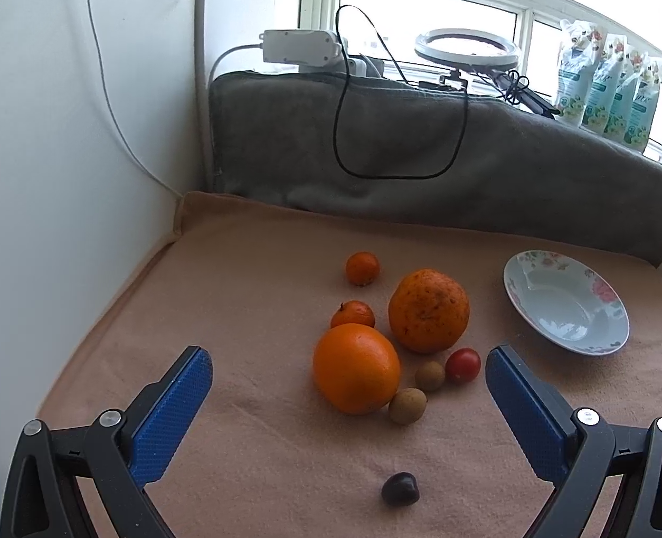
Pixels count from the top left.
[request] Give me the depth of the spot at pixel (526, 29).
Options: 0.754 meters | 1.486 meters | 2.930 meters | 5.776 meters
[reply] 0.754 meters
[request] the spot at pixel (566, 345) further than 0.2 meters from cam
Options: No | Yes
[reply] Yes
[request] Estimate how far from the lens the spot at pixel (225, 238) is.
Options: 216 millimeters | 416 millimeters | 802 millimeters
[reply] 416 millimeters
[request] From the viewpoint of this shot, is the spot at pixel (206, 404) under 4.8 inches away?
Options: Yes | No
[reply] No
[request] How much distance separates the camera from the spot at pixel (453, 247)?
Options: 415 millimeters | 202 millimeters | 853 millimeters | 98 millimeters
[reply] 415 millimeters
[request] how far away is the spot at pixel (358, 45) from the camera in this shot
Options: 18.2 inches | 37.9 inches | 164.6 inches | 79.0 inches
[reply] 37.9 inches
